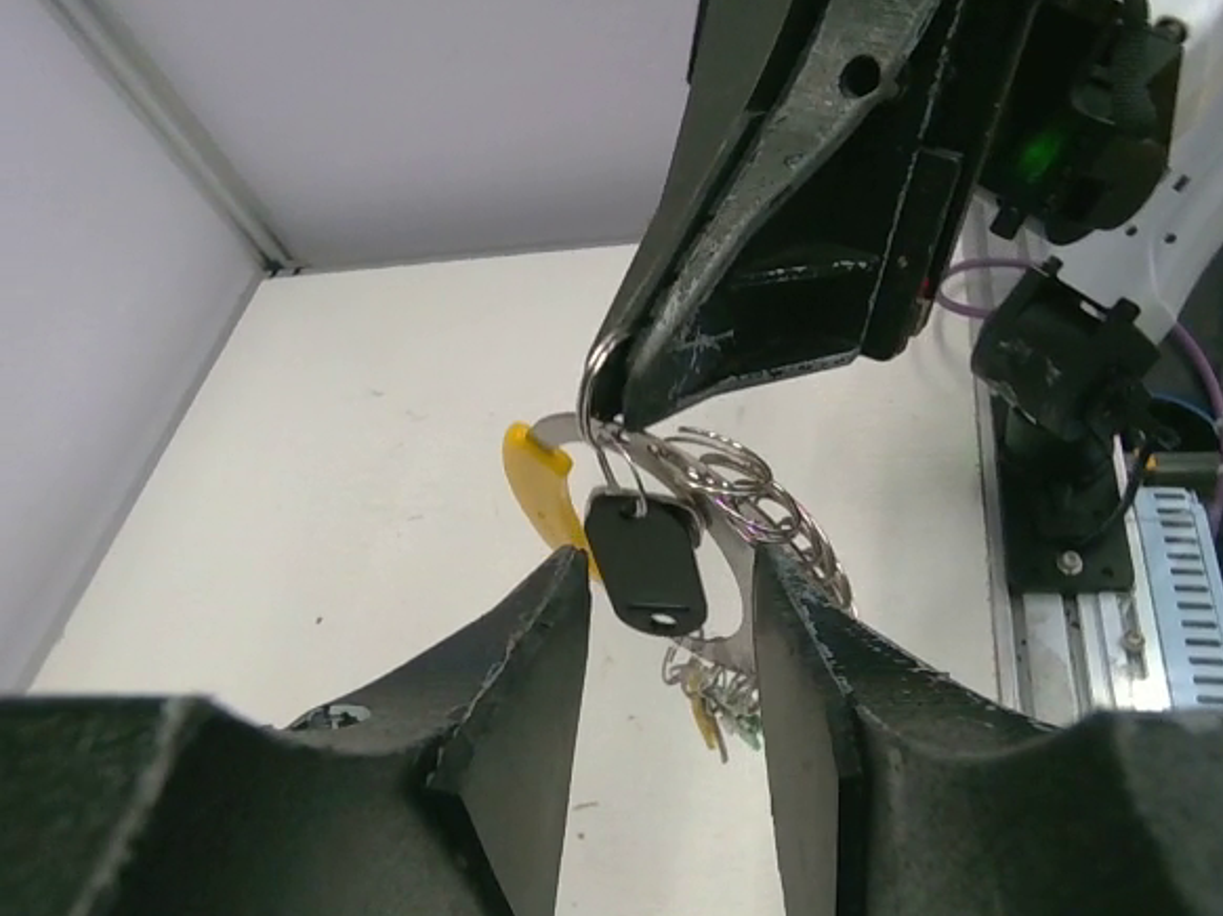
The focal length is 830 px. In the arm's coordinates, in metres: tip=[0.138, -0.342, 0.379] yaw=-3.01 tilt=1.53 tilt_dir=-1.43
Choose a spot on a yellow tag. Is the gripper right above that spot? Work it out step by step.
Yellow tag: pixel (534, 465)
Spot straight below the gripper: (832, 903)
Error right in the image ≈ -0.032 m
Error up in the image ≈ 0.028 m
Image right, in the arm's axes = (cos(yaw), sin(yaw)) = (cos(-3.01), sin(-3.01)) = (-0.991, -0.131)
Image up, in the arm's axes = (-sin(yaw), cos(yaw)) = (0.131, -0.991)
Move = error right × image right + error up × image up = -0.032 × (-0.991, -0.131) + 0.028 × (0.131, -0.991) = (0.035, -0.024) m
Goal = tip + move = (0.138, -0.342) + (0.035, -0.024) = (0.173, -0.366) m
Distance to move = √(0.035² + (-0.024)²) = 0.042 m
Lined up (within 0.02 m)? 0.042 ≥ 0.02, so no
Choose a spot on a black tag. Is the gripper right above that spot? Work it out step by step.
Black tag: pixel (641, 553)
Spot straight below the gripper: (832, 903)
Error right in the image ≈ -0.010 m
Error up in the image ≈ 0.010 m
Image right, in the arm's axes = (cos(yaw), sin(yaw)) = (cos(-3.01), sin(-3.01)) = (-0.991, -0.131)
Image up, in the arm's axes = (-sin(yaw), cos(yaw)) = (0.131, -0.991)
Move = error right × image right + error up × image up = -0.010 × (-0.991, -0.131) + 0.010 × (0.131, -0.991) = (0.011, -0.009) m
Goal = tip + move = (0.138, -0.342) + (0.011, -0.009) = (0.149, -0.351) m
Distance to move = √(0.011² + (-0.009)²) = 0.014 m
Lined up (within 0.02 m)? 0.014 < 0.02, so yes
